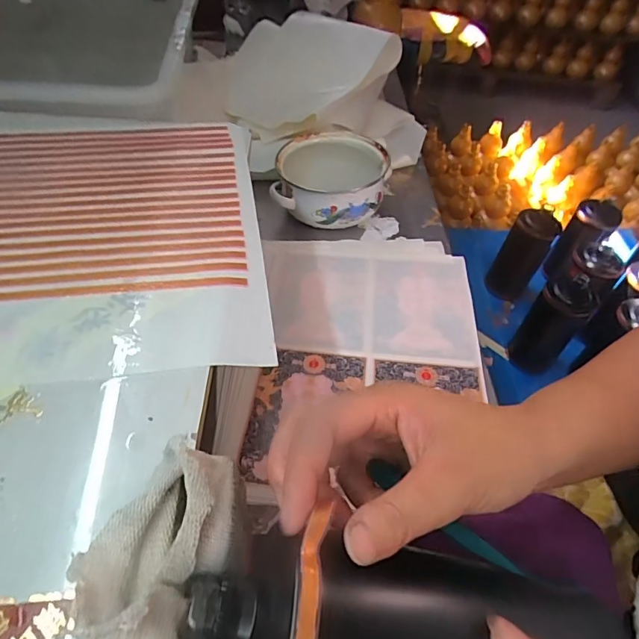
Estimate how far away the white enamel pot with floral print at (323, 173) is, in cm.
59.2
